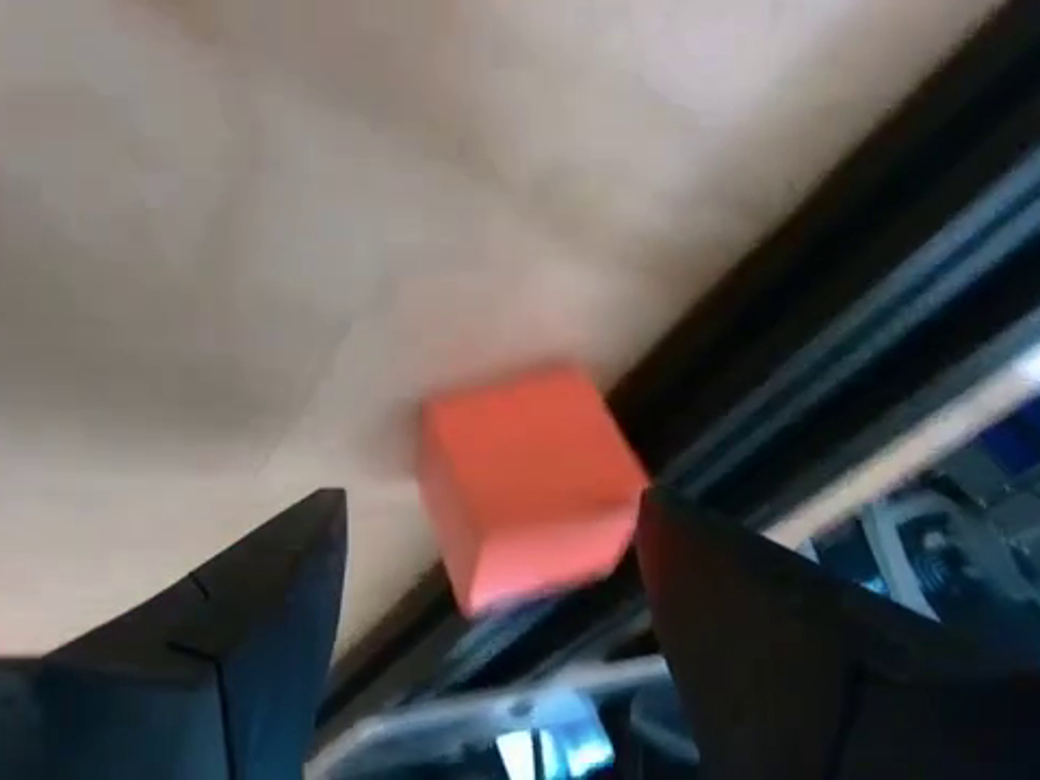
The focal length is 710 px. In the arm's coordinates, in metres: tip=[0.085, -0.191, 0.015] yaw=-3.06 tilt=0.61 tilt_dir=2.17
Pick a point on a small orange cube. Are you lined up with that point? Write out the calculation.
Small orange cube: pixel (527, 482)
Spot straight below the gripper: (477, 478)
Offset right in the picture ~ 0.009 m
Offset up in the picture ~ -0.004 m
Picture right, in the arm's axes = (cos(yaw), sin(yaw)) = (cos(-3.06), sin(-3.06)) = (-0.997, -0.082)
Picture up, in the arm's axes = (-sin(yaw), cos(yaw)) = (0.082, -0.997)
Move = offset right * picture right + offset up * picture up = 0.009 * (-0.997, -0.082) + (-0.004) * (0.082, -0.997) = (-0.009, 0.003) m
Goal = tip + move = (0.085, -0.191) + (-0.009, 0.003) = (0.076, -0.188) m
Length of the move = sqrt((-0.009)**2 + 0.003**2) = 0.009 m
Lined up (within 0.02 m)? 0.009 < 0.02, so yes
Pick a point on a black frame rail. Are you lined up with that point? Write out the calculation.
Black frame rail: pixel (856, 282)
Spot straight below the gripper: (477, 478)
Offset right in the picture ~ 0.062 m
Offset up in the picture ~ 0.024 m
Picture right, in the arm's axes = (cos(yaw), sin(yaw)) = (cos(-3.06), sin(-3.06)) = (-0.997, -0.082)
Picture up, in the arm's axes = (-sin(yaw), cos(yaw)) = (0.082, -0.997)
Move = offset right * picture right + offset up * picture up = 0.062 * (-0.997, -0.082) + 0.024 * (0.082, -0.997) = (-0.060, -0.029) m
Goal = tip + move = (0.085, -0.191) + (-0.060, -0.029) = (0.025, -0.220) m
Length of the move = sqrt((-0.060)**2 + (-0.029)**2) = 0.067 m
Lined up (within 0.02 m)? 0.067 >= 0.02, so no
